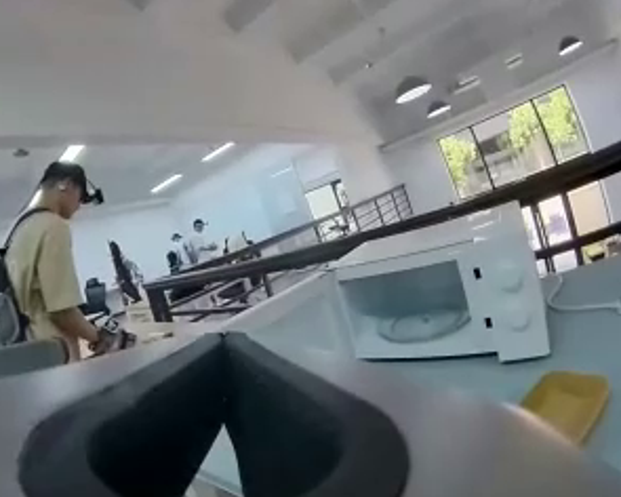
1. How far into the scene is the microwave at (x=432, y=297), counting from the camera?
Approximately 0.94 m.
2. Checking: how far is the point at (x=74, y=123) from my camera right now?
Approximately 1.71 m.
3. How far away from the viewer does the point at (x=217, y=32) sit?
Approximately 3.12 m.
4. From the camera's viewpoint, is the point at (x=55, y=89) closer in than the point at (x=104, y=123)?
Yes.
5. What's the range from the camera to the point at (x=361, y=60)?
Approximately 4.93 m.
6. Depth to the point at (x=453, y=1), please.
Approximately 3.99 m.
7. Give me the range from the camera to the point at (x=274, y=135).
Approximately 3.75 m.
